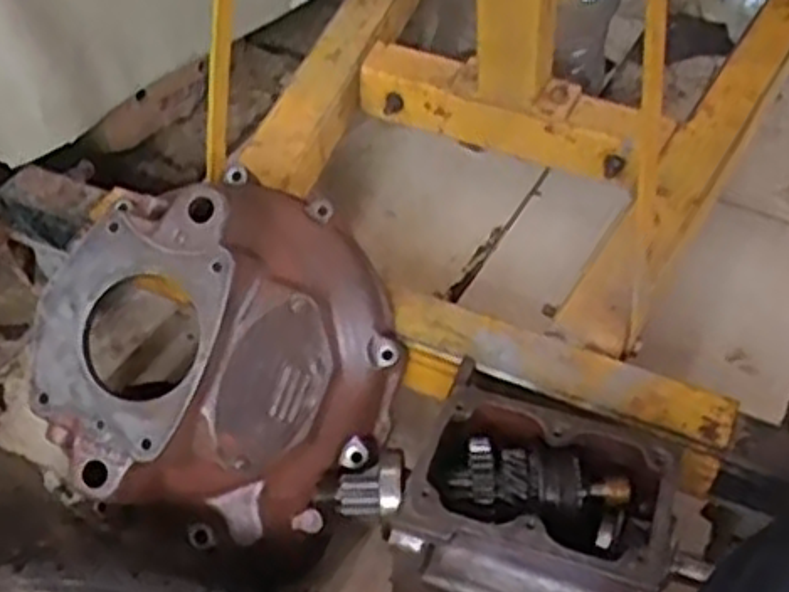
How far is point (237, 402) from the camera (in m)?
0.842
